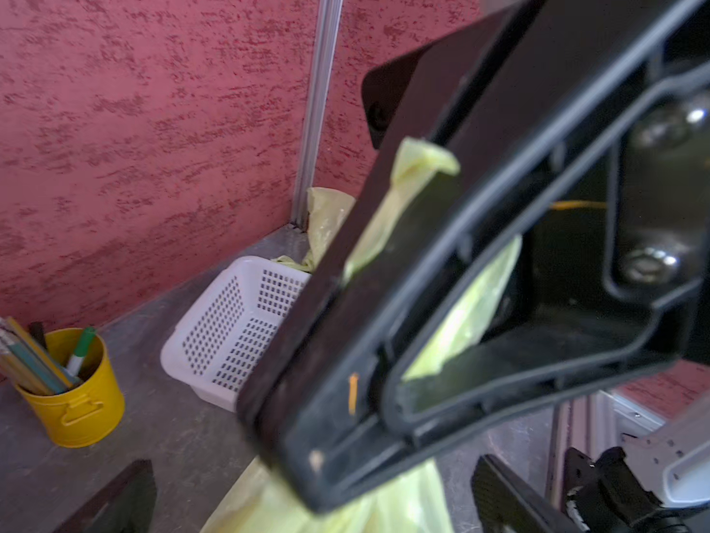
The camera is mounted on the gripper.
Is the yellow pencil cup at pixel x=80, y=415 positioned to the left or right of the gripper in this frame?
left
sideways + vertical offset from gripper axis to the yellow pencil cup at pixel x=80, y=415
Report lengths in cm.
27.8 centimeters left and 21.3 centimeters down
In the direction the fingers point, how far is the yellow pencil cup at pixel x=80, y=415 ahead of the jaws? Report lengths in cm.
22.0 centimeters
